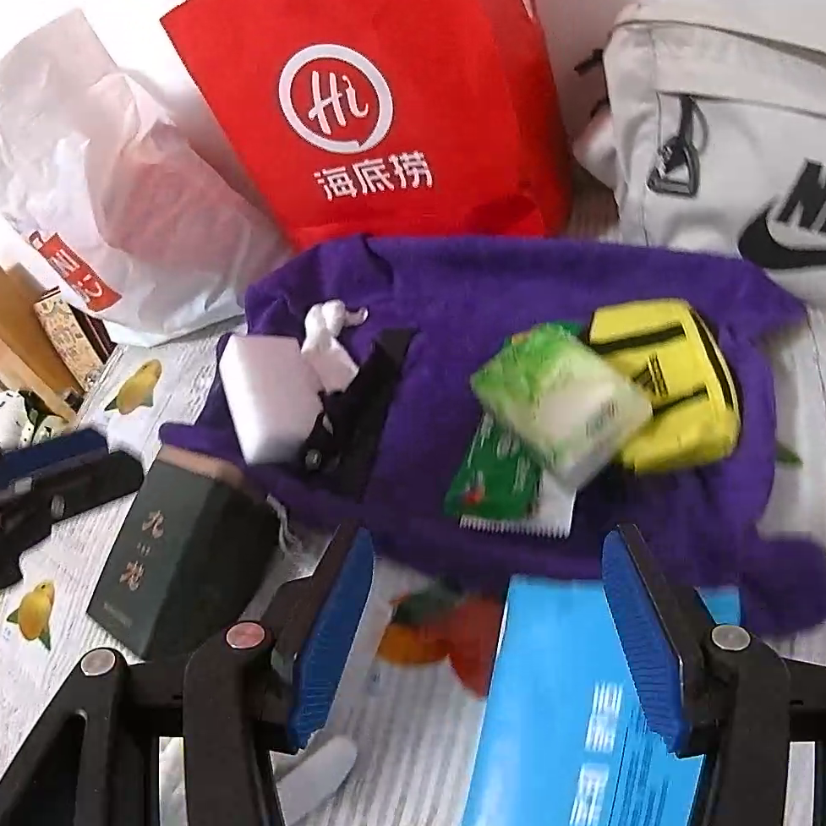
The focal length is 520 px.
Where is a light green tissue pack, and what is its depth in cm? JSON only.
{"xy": [572, 409], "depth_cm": 22.5}
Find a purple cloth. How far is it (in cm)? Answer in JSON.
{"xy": [469, 291], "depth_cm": 36.7}
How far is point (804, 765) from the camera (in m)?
0.15
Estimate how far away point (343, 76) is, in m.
0.27
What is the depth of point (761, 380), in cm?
23.1
